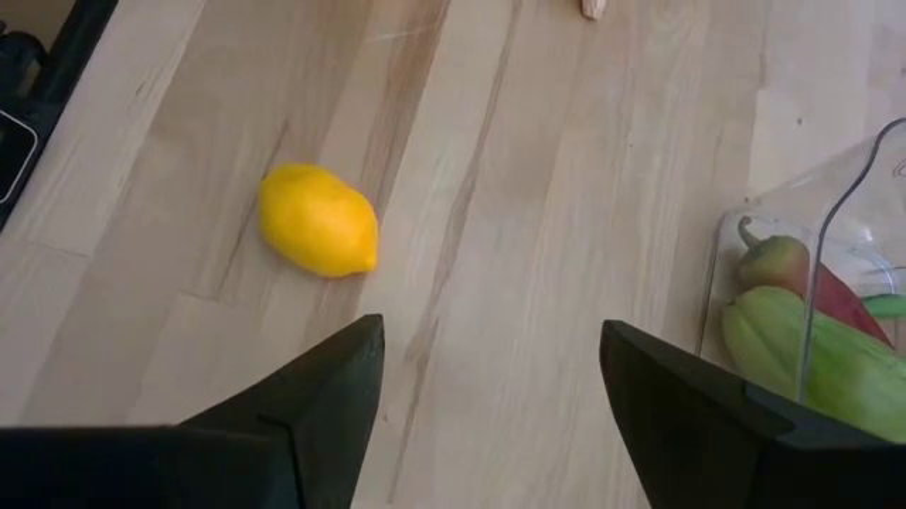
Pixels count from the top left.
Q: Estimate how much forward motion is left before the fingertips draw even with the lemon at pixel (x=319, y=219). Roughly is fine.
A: 12 centimetres.
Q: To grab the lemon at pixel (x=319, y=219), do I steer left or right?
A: Left.
